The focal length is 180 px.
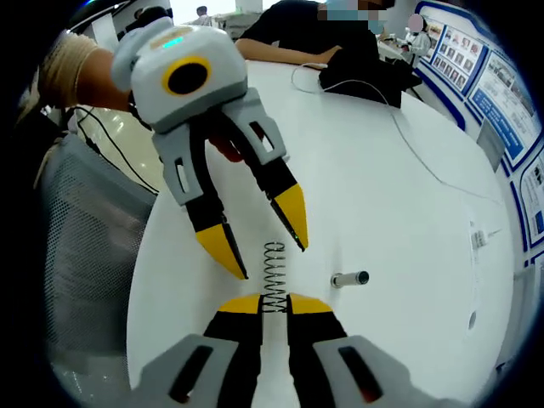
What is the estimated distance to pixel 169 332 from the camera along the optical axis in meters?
0.141

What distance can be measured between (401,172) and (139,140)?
6.325 ft

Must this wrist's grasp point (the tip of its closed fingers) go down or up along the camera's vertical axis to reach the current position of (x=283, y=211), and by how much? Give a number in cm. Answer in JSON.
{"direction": "up", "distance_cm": 6.1}

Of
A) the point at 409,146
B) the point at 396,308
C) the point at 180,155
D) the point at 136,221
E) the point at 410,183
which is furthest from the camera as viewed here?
the point at 409,146

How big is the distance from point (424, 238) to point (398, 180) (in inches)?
3.96

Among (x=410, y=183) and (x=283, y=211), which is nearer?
(x=283, y=211)

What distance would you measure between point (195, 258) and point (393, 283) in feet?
0.778

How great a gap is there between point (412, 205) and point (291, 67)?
0.458 meters

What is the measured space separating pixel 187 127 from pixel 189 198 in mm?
50

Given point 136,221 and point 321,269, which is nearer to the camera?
point 321,269

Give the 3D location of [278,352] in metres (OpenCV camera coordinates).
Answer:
(0.003, 0.148, 0.142)

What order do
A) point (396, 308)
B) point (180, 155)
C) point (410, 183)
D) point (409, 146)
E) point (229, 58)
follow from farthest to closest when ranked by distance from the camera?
point (409, 146) → point (410, 183) → point (396, 308) → point (180, 155) → point (229, 58)

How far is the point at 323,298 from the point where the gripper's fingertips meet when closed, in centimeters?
7.1

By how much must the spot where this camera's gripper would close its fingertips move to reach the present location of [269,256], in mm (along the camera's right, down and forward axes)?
(-10, -13, 59)

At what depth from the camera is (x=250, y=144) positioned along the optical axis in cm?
11.4

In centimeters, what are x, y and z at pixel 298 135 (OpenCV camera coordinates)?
(3.6, -11.4, 25.9)

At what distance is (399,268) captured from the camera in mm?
180

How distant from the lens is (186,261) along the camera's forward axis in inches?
7.00

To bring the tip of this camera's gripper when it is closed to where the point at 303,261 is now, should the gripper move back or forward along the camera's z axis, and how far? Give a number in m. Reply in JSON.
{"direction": "forward", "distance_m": 0.058}

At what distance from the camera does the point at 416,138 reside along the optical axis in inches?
11.41

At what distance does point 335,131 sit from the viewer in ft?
0.882

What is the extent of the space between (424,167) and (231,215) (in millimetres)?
359

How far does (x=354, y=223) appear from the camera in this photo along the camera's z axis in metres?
0.203

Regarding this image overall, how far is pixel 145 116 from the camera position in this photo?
71 mm

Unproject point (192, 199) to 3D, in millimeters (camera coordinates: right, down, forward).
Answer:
(-56, -7, 112)

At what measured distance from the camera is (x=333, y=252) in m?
0.189
